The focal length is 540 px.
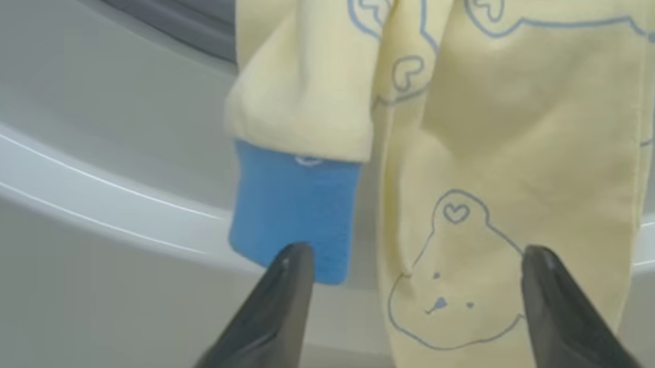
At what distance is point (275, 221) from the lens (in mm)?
137

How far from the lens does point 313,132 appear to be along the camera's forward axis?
0.410 feet

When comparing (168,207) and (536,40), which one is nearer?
(536,40)

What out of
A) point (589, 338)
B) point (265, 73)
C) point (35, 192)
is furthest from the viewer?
point (35, 192)

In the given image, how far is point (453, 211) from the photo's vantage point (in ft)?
0.639

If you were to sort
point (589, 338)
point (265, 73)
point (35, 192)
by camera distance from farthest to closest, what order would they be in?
1. point (35, 192)
2. point (265, 73)
3. point (589, 338)

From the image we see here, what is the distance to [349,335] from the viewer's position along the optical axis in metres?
0.242

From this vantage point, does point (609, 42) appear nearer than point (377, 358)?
Yes

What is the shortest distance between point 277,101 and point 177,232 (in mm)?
101

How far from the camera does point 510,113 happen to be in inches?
6.62

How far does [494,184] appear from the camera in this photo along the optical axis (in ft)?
0.619

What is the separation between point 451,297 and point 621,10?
12.1 cm

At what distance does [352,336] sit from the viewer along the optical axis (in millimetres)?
242

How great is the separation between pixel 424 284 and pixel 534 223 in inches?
1.89

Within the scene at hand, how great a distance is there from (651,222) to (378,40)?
0.454 ft

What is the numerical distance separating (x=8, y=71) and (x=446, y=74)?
14.0cm

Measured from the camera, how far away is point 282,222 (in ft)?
0.447

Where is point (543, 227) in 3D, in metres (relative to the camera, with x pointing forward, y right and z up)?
(0.186, 0.078, -0.015)

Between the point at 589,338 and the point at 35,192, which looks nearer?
the point at 589,338

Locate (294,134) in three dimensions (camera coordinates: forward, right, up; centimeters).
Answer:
(12.7, -0.7, 1.1)

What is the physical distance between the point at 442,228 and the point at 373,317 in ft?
0.192

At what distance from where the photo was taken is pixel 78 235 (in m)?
0.213

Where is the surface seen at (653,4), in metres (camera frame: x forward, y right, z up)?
(0.142, 0.091, 0.051)
